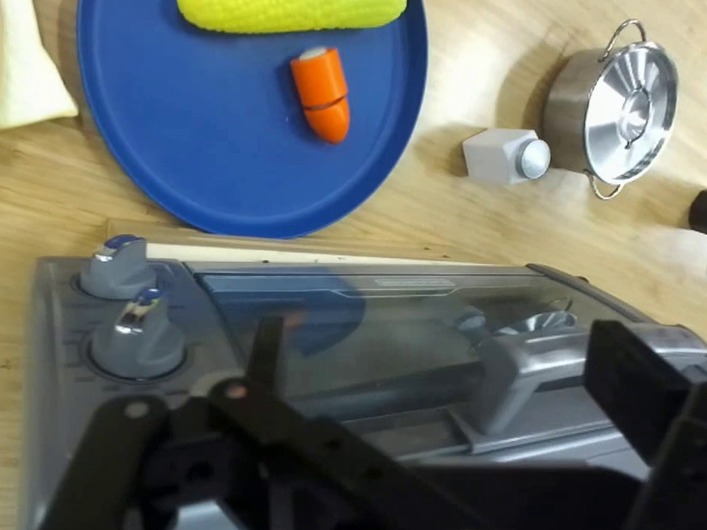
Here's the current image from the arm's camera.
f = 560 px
what's the gap in depth from the spot at (536, 475) to the spot at (646, 35)

About 45.8 cm

The spot at (11, 73) and the spot at (695, 157): which is further from the camera?

The spot at (695, 157)

I want to know how far the spot at (223, 498) is from the camera.

About 11.4 cm

Which of these two is further from the camera: the spot at (270, 143), the spot at (84, 101)?

The spot at (270, 143)

